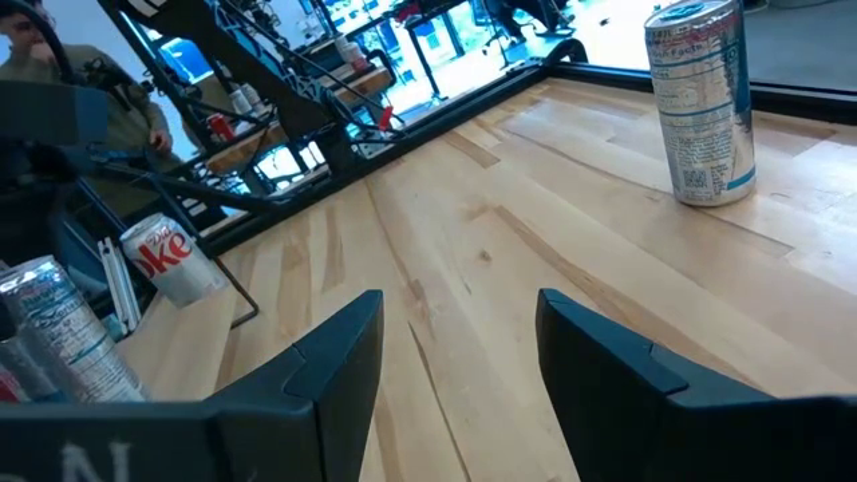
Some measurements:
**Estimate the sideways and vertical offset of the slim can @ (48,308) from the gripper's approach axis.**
Left: 242 mm, down: 75 mm.

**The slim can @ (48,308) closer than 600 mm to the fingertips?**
Yes.

